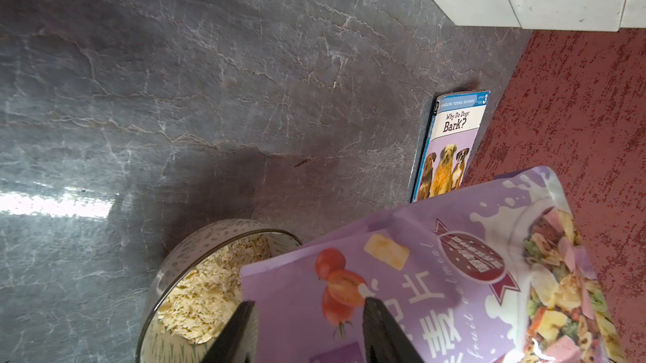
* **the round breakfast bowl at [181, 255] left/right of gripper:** Left.
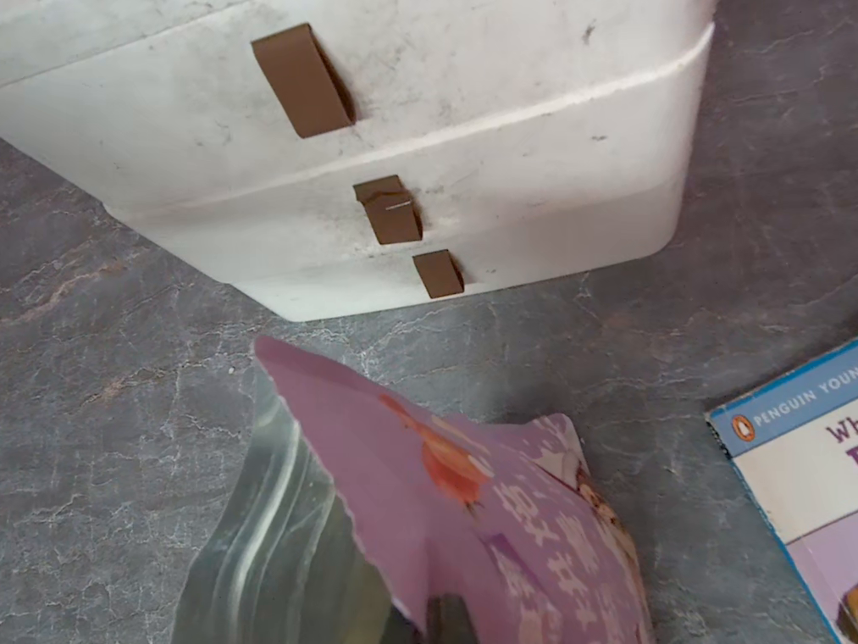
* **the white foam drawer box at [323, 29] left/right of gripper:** Left.
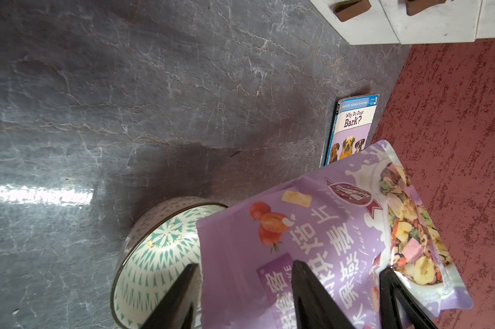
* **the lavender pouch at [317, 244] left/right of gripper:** Right.
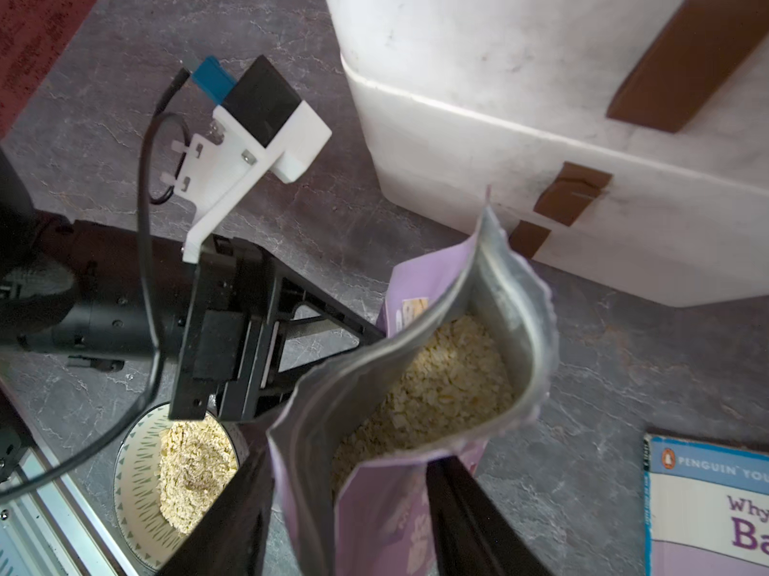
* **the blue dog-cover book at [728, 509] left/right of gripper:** Right.
